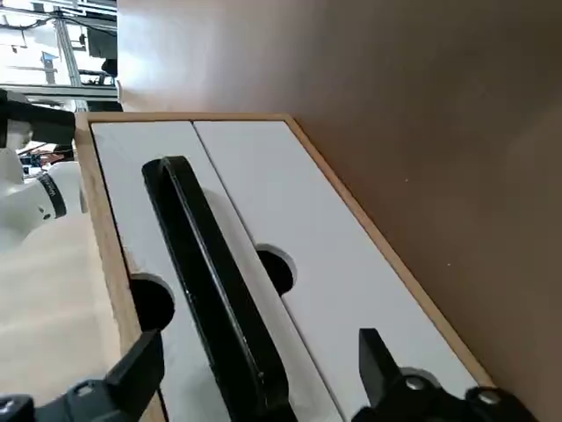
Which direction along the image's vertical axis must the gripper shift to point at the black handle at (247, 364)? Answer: Down
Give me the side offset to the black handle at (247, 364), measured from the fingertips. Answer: Left 0.8 cm
